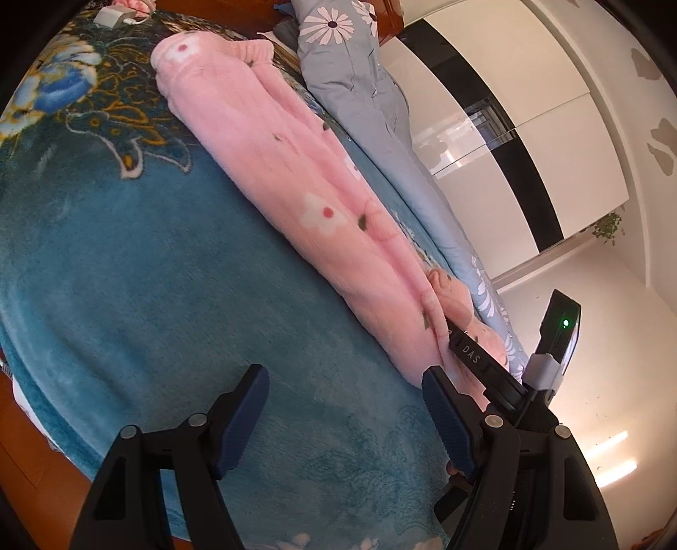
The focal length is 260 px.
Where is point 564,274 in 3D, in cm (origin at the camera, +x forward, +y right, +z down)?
(248.9, 290.6, -30.9)

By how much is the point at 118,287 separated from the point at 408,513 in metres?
0.240

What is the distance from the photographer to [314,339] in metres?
0.167

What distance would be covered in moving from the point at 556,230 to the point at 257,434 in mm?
2375

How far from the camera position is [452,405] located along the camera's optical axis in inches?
3.22

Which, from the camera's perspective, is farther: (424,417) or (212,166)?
(424,417)

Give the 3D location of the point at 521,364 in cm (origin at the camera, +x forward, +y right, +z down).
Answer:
(84.5, 72.2, 26.6)

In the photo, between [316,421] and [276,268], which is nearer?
[316,421]

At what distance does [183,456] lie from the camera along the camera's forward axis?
0.053 metres

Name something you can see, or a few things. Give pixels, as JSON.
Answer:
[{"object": "white charger", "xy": [114, 17]}]

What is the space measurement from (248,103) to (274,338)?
6.68 inches

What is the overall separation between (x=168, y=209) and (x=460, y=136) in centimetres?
192.1

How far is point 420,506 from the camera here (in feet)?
0.532

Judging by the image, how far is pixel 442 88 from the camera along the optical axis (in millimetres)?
1244

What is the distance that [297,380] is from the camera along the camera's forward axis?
0.140 m

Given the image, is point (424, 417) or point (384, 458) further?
point (424, 417)

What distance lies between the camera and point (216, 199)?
0.491 ft

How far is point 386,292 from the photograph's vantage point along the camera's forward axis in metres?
0.191
